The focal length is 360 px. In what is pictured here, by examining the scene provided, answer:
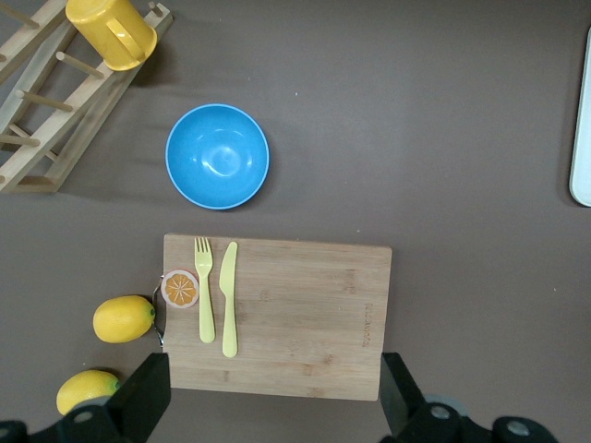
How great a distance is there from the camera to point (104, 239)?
1.759ft

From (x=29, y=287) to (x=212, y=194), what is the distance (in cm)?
33.2

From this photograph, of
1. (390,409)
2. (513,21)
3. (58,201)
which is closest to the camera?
(390,409)

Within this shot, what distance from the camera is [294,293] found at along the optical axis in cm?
52.4

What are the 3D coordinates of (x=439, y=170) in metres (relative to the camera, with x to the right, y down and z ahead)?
(0.203, -0.080, 0.515)

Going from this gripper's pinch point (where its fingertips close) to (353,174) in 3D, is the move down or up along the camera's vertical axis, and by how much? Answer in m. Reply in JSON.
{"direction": "up", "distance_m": 0.136}

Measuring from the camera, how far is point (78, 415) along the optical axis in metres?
0.10

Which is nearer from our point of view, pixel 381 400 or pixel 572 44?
pixel 381 400

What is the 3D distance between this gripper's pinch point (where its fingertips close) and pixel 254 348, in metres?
0.40

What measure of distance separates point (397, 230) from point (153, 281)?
0.37m

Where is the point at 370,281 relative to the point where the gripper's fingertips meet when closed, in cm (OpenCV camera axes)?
(11.5, 2.0, 35.6)

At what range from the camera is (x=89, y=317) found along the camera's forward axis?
0.55 meters

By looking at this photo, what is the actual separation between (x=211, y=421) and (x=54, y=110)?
527 mm

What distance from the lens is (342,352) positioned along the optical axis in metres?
0.54

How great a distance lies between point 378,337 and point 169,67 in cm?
49.4

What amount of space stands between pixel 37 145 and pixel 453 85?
55.4 cm

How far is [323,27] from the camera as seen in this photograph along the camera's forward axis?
1.625 ft

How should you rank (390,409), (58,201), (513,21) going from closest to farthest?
1. (390,409)
2. (513,21)
3. (58,201)

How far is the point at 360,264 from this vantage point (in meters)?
0.52

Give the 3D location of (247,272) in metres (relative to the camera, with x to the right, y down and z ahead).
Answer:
(-0.075, 0.069, 0.522)

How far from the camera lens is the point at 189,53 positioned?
0.50 metres

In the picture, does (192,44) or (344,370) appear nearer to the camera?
(192,44)

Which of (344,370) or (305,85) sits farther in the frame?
(344,370)

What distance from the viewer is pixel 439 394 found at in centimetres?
55.4

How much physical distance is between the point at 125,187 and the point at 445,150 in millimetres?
470

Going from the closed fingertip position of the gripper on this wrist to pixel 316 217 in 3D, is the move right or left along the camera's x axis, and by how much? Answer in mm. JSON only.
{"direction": "right", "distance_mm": 36}

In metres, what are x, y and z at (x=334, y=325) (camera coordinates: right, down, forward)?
(0.054, 0.148, 0.530)
